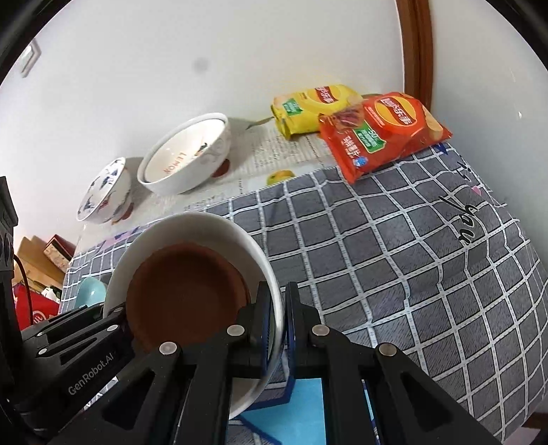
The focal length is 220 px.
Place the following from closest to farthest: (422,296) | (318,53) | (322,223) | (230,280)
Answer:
(230,280) < (422,296) < (322,223) < (318,53)

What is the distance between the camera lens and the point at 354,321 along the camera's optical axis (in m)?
0.171

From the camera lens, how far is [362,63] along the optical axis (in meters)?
0.358

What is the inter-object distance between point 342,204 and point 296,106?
199 mm

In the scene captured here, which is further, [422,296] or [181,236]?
[422,296]

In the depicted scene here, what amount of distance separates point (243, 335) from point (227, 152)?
32.3cm

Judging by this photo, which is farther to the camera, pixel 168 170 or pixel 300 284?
pixel 168 170

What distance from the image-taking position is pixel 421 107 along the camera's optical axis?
235 mm

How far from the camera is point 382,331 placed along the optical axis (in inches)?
6.49

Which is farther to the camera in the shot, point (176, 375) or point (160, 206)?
point (160, 206)

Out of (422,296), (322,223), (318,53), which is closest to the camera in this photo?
(422,296)

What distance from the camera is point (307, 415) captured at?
13.8cm

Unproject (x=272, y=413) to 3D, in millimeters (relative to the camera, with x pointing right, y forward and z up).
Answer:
(-3, 146, -179)

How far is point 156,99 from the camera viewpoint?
1.175ft

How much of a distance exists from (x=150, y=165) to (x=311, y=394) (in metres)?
0.451

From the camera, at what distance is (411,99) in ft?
0.794

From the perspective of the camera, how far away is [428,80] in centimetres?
32.7

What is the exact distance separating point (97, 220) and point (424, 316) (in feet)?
1.836

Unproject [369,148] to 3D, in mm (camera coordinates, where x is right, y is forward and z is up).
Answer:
(118, 241, 94)

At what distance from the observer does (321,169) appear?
0.952ft

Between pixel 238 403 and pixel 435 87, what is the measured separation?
61.4 centimetres

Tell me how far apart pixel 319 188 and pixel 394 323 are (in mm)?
186

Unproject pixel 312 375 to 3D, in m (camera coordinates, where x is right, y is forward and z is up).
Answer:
(0.013, 0.062, -0.054)
